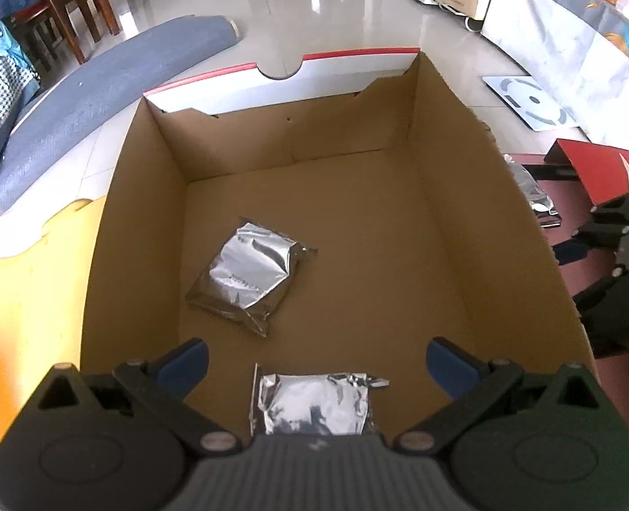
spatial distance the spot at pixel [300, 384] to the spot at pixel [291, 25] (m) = 1.307
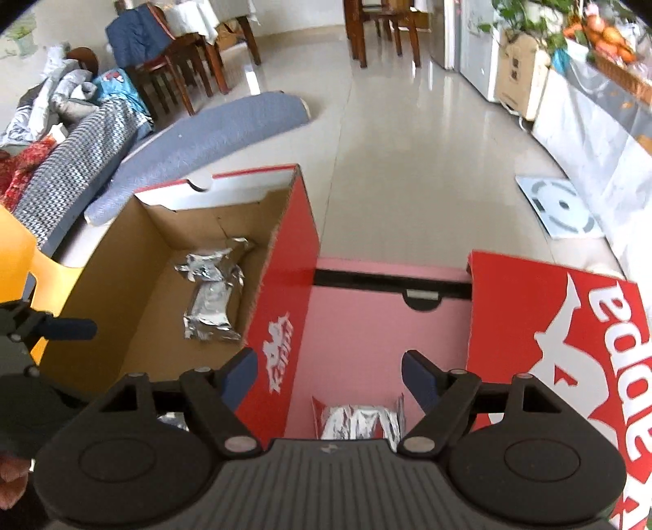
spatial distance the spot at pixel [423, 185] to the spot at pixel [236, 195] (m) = 0.658
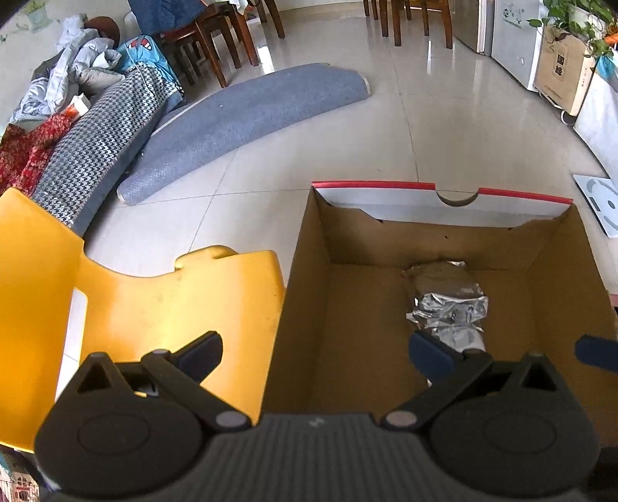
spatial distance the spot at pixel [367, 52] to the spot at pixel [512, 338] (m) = 1.747
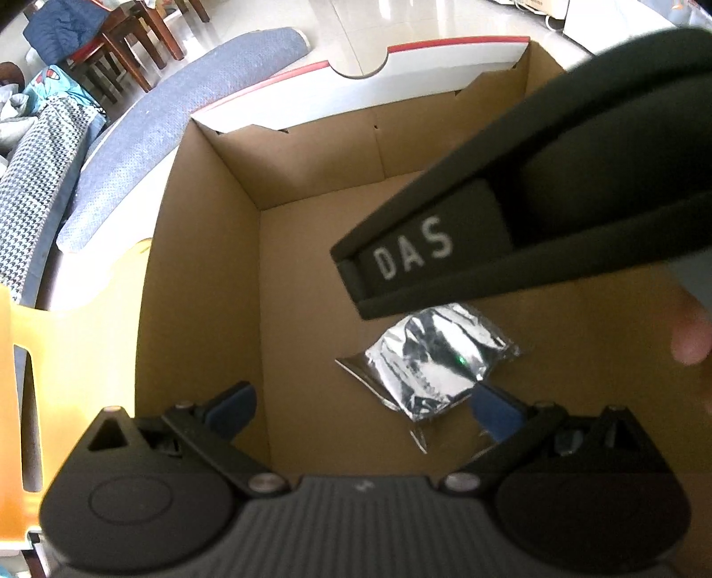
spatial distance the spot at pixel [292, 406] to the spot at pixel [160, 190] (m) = 0.815
